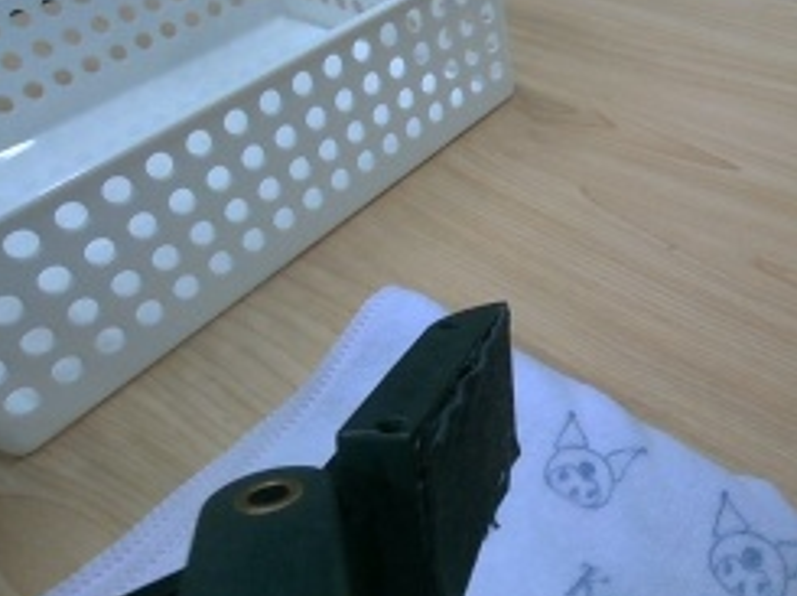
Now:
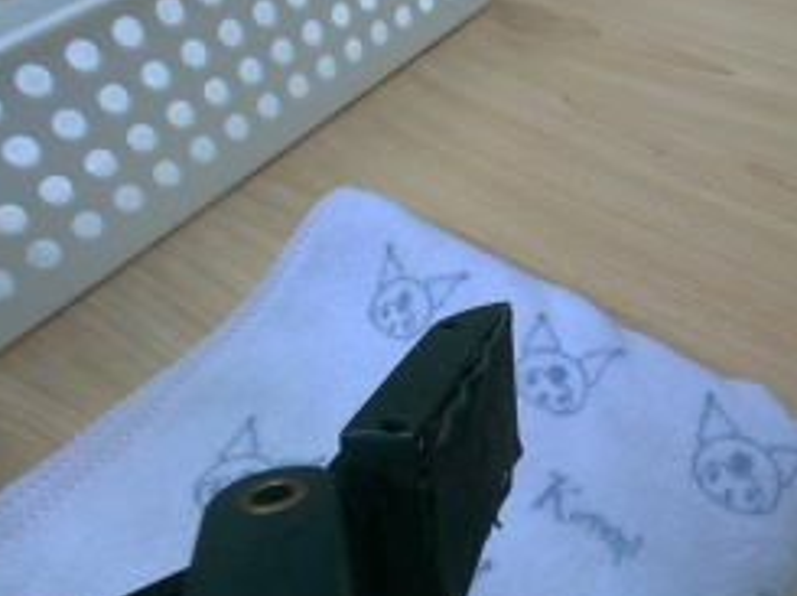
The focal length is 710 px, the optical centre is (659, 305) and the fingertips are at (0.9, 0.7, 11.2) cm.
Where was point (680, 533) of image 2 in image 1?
out of view
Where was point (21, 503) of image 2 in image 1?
[97, 584]
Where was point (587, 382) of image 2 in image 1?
[613, 478]
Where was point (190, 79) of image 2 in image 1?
[247, 180]
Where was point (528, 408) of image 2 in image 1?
[560, 502]
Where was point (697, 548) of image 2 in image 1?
out of view
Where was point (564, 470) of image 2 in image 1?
[594, 561]
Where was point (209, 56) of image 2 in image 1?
[266, 159]
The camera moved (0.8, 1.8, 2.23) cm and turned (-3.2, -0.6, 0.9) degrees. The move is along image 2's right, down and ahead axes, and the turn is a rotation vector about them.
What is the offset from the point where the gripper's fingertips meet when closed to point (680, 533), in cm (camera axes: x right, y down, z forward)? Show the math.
Same point in image 1: out of view, so can't triangulate
Estimated depth ≈ 15.4 cm
Right of the camera = (x − centre x) × depth / focal length = (680 − 659) × 15.4 / 710 = 0.5 cm
Down from the camera = (y − centre y) × depth / focal length = (533 − 305) × 15.4 / 710 = 4.9 cm
Offset = (right, down, depth) − fingertips = (0.5, 4.9, 15.4) − (0.9, 0.7, 11.2) = (-0.4, 4.2, 4.2) cm
Between the fingers? no
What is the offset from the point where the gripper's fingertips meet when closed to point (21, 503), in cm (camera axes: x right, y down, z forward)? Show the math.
Same point in image 1: (97, 584)
Lens distortion: small
Without the rotation = (97, 584) rotated by (3.2, 0.6, -0.9) degrees = (124, 546)
Disparity in x = 124 − 21 = 103 px
Pixels from centre = 124 − 659 = -535 px
Depth = (focal length × move right − pixels from centre × move ahead) / disparity = (710 × 0.8 − (-535) × 2.23) / 103 = (568 − (-1193.05)) / 103 = 1761.05 / 103 = 17.1 cm
Right of the camera = (x − centre x) × depth / focal length = (21 − 659) × 17.1 / 710 = -15.4 cm
Down from the camera = (y − centre y) × depth / focal length = (503 − 305) × 17.1 / 710 = 4.8 cm
Offset = (right, down, depth) − fingertips = (-15.4, 4.8, 17.1) − (0.9, 0.7, 11.2) = (-16.3, 4.1, 5.9) cm
Between the fingers? no
